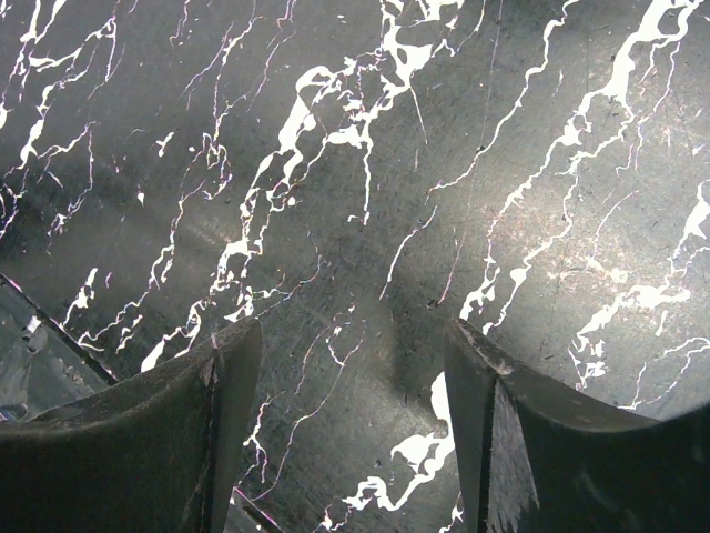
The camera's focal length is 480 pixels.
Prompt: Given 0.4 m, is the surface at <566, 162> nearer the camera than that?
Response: yep

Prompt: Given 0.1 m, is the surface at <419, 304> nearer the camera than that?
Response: nope

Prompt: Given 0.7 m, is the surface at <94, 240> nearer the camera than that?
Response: yep

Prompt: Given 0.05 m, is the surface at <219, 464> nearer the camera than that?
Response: nope

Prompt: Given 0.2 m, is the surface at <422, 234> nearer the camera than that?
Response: nope

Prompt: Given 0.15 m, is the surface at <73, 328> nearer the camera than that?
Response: nope

